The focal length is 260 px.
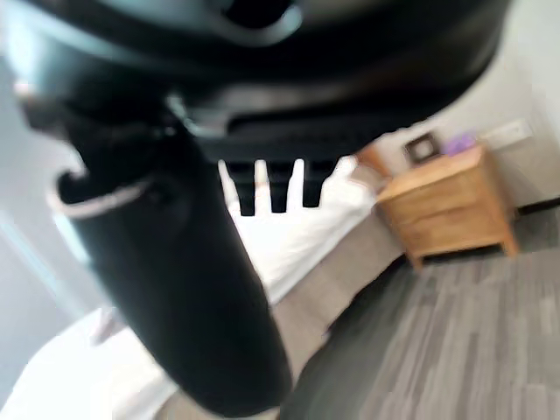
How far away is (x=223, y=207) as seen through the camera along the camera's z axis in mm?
73

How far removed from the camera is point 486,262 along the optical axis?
1163 millimetres

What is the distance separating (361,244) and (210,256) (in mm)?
1141

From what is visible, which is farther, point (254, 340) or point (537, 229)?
point (537, 229)

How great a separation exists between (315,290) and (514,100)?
4.079ft

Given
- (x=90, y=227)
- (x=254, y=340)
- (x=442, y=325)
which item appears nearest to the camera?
(x=90, y=227)

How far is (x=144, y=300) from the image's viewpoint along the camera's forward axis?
0.07m

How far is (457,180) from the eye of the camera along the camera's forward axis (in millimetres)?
1111

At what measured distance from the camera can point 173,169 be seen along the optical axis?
6.3cm

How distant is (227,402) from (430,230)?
54.28 inches

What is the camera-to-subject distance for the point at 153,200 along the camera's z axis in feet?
0.20

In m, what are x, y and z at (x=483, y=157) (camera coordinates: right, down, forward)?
(0.863, -0.259, 1.103)

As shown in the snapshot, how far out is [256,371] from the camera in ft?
0.28

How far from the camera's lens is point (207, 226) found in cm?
6.9

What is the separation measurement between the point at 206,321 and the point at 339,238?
1012mm

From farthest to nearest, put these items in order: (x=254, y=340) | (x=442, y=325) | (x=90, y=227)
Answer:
1. (x=442, y=325)
2. (x=254, y=340)
3. (x=90, y=227)

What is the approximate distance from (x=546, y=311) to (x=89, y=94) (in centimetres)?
120.0

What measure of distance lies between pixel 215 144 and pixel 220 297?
0.137 ft

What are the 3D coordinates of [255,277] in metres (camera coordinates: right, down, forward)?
(-0.007, 0.019, 0.084)

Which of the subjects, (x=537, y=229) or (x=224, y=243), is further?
(x=537, y=229)

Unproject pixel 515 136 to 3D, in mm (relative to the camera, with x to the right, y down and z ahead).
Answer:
(1113, -386, 1223)

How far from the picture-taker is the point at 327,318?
0.91 metres

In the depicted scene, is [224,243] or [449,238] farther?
[449,238]
